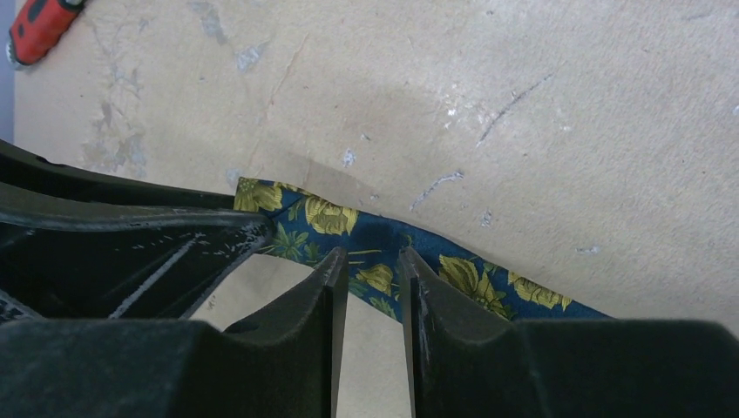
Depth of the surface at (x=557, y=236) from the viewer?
13.7 cm

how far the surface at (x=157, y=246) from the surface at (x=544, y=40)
15.7 cm

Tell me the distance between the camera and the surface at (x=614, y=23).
12.0 cm

